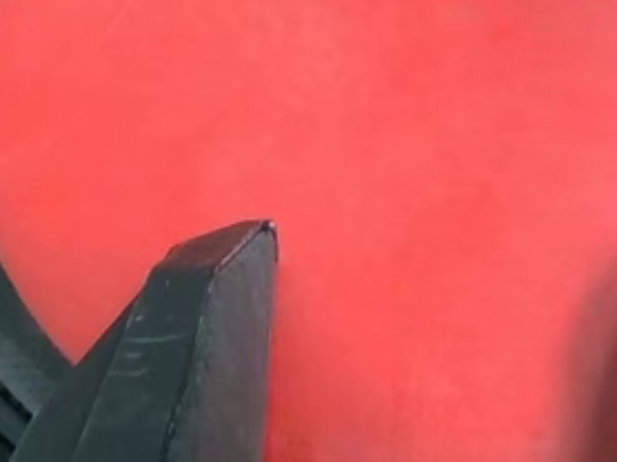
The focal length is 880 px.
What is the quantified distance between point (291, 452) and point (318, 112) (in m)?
0.046

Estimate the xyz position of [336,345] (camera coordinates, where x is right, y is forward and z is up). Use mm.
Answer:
(3, 104, -13)

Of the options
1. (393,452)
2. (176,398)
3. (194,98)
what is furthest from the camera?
(194,98)

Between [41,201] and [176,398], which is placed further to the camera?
[41,201]

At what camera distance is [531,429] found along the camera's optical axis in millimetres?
97

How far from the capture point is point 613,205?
0.109m

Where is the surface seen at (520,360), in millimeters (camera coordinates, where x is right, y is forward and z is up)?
(25, 101, -15)

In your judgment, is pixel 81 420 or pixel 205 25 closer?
pixel 81 420

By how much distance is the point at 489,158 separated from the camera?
11.4 centimetres

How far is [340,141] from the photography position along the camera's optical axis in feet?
0.388

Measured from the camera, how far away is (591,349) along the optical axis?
10.1 cm

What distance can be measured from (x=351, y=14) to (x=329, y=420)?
0.061 m

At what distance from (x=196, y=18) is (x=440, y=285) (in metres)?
0.056

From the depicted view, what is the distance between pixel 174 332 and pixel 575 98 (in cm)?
6.9

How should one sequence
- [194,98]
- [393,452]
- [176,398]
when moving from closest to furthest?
1. [176,398]
2. [393,452]
3. [194,98]

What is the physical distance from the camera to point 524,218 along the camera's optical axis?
110mm

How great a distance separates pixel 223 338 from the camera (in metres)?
0.081

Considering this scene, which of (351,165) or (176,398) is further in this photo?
(351,165)

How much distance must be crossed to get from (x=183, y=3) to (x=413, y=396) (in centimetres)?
7.0

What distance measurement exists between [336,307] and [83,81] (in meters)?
0.051

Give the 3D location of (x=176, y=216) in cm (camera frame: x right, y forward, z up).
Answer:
(-1.7, 11.5, 0.2)

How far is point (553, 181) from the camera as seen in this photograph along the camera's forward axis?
112 millimetres

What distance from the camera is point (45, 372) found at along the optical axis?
10.4 centimetres
